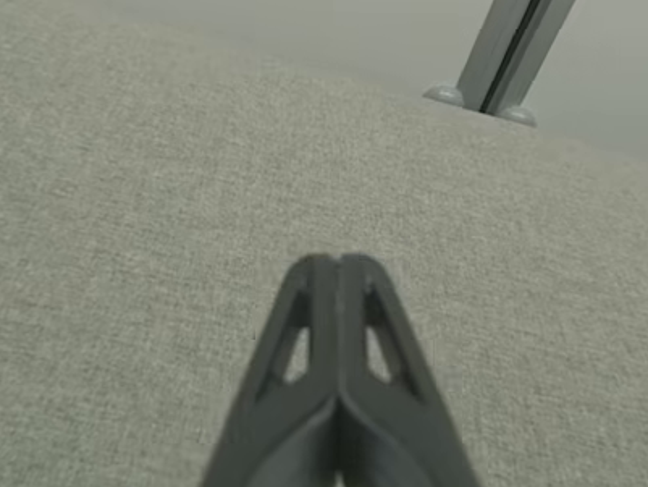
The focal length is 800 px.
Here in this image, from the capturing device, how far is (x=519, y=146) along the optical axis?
15.88 inches

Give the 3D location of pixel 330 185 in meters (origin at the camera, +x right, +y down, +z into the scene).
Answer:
(0.003, -0.024, 0.319)

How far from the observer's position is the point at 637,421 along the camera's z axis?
0.26 meters

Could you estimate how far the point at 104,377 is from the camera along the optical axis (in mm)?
219

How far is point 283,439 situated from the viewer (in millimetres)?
76

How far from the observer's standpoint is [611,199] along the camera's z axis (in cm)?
37.5

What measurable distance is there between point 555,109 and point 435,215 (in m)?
0.45

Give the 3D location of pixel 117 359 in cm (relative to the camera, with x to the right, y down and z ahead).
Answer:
(-5.8, 3.2, 22.4)

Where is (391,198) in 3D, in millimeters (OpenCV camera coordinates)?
(28, -19, 322)

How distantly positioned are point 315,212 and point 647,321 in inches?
5.26

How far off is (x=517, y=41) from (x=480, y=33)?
0.120 ft

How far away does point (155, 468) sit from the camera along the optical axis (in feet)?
0.66

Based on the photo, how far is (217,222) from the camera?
28.2 centimetres

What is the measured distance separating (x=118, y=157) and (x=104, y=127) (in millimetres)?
24

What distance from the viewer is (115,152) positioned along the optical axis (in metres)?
0.30

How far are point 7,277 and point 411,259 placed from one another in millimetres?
137

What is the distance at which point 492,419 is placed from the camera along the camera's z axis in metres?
0.24

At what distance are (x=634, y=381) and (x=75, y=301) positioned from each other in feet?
0.61
